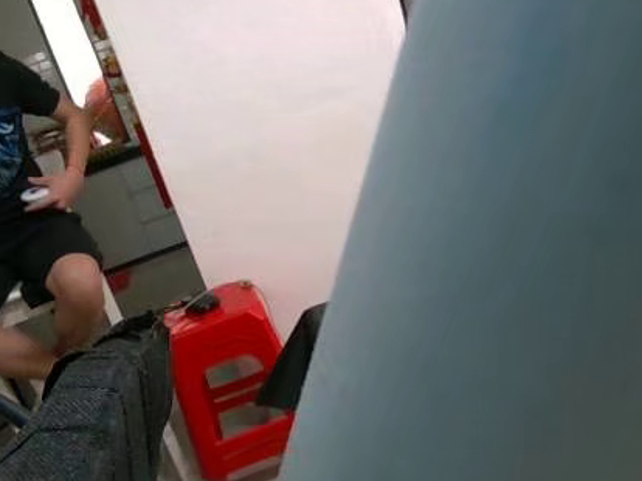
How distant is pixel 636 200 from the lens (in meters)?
0.047

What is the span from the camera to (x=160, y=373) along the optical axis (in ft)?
0.308

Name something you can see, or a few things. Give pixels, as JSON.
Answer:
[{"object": "red stool", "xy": [233, 368]}]

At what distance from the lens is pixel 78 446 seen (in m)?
0.067

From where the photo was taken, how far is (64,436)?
6.9 cm

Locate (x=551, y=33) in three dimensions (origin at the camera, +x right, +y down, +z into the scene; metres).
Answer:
(0.020, -0.018, 0.056)

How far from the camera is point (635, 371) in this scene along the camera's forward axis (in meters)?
0.051

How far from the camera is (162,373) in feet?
0.311

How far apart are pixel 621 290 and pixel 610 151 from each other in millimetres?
11

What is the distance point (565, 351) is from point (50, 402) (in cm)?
6.0

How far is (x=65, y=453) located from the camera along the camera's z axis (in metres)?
0.066

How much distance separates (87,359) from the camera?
8.8cm

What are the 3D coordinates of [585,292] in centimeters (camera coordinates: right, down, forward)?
(2.0, 0.4, 5.0)
